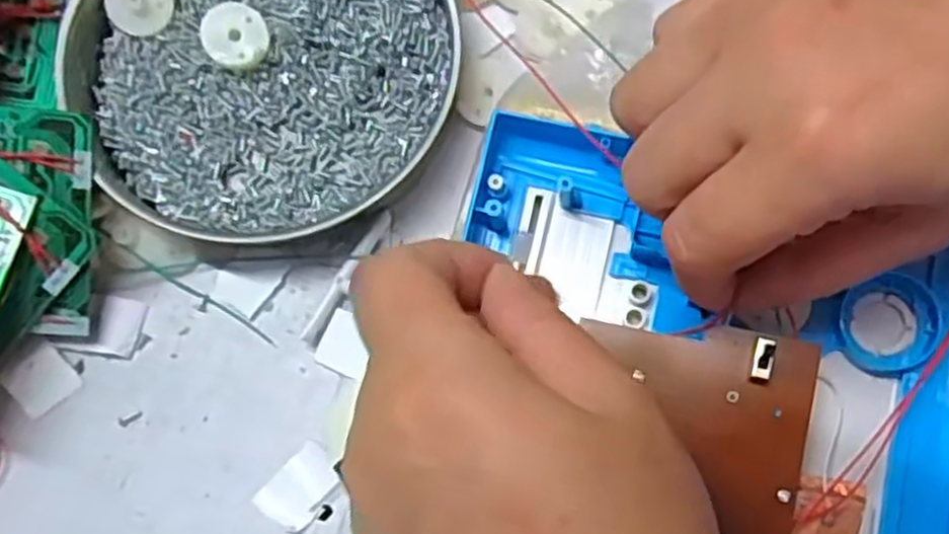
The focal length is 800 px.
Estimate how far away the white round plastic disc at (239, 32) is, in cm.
29.1
